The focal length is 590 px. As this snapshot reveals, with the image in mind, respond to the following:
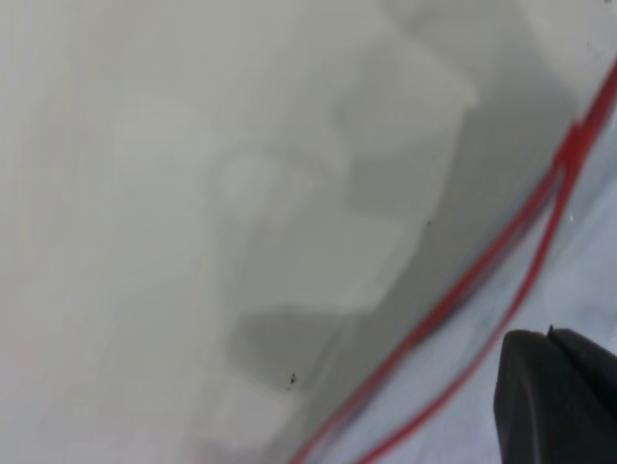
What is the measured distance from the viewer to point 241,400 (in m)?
0.248

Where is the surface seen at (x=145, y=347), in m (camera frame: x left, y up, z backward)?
(0.069, -0.049, -0.253)

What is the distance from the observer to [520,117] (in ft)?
0.880

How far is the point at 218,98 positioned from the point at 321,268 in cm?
9.2

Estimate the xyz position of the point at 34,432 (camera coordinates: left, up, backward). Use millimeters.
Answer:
(113, -83, -247)

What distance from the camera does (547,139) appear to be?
26.6 cm

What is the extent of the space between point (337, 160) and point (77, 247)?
12.1 centimetres

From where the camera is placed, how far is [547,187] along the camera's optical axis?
26.2cm

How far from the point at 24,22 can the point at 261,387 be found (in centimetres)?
20.2

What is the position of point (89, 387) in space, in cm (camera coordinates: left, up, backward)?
(9.2, -6.5, -25.0)

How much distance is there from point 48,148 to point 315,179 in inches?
4.75

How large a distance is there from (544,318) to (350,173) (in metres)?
0.104

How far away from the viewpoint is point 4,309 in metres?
0.257

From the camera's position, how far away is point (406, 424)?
245 millimetres

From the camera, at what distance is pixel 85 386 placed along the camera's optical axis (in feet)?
0.820

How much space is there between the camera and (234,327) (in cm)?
25.4

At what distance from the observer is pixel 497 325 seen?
25.2 cm

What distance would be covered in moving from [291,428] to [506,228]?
12.6 centimetres
